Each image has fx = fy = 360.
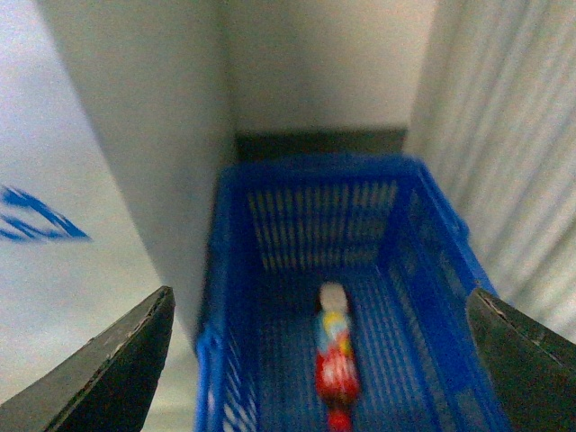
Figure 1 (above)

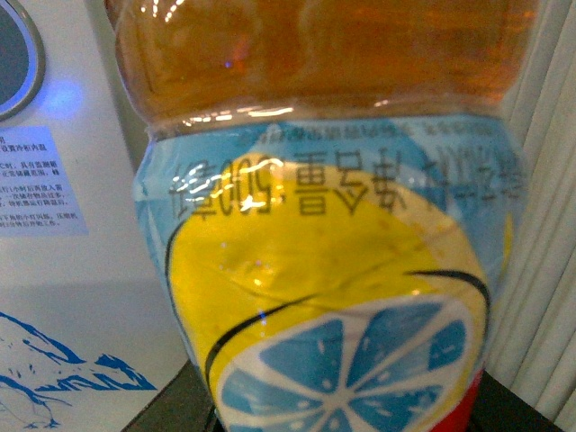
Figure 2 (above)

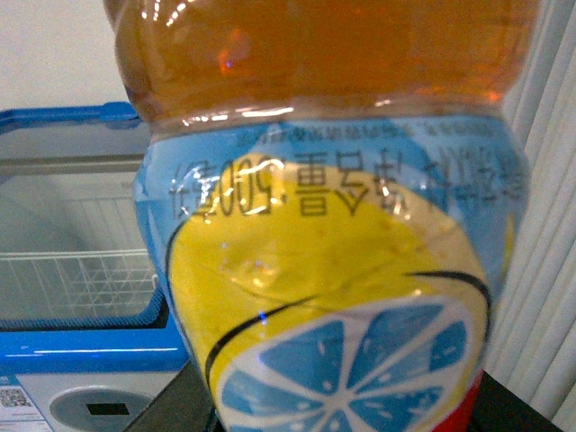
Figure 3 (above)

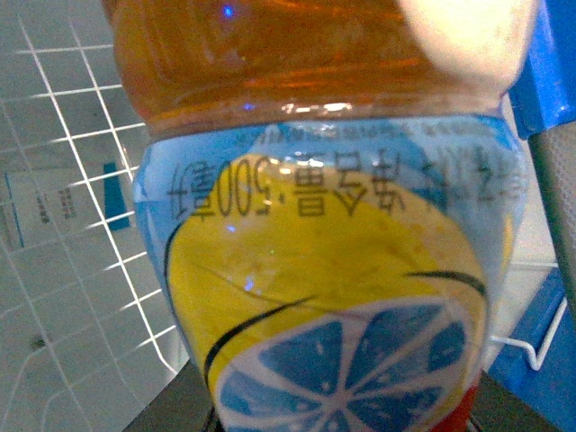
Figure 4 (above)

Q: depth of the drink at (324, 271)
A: 7 cm
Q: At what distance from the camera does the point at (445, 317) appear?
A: 7 cm
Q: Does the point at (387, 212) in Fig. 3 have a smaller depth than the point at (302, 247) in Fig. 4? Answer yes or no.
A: no
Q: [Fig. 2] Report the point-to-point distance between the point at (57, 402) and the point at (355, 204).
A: 37 cm
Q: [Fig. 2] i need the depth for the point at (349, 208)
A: 8 cm
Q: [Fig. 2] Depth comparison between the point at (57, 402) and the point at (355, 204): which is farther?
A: the point at (57, 402)
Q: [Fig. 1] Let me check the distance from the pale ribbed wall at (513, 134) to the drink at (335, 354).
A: 41 cm
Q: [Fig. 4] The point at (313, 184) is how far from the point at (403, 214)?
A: 2 cm
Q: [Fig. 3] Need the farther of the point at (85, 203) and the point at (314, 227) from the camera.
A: the point at (85, 203)
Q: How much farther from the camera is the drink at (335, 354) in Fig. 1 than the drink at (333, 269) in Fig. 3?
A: 50 cm
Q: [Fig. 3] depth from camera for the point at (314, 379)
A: 7 cm
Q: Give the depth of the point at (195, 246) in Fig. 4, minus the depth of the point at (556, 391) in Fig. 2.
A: -38 cm
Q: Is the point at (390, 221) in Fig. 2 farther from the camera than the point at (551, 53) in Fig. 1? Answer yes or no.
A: no
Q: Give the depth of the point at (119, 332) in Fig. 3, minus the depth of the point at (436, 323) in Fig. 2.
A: 26 cm
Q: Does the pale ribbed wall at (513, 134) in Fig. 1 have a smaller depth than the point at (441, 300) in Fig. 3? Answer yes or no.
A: no
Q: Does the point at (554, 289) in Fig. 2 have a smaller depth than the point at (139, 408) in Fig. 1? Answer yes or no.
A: no
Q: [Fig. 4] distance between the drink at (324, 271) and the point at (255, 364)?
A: 2 cm
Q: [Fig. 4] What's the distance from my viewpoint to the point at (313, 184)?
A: 7 cm
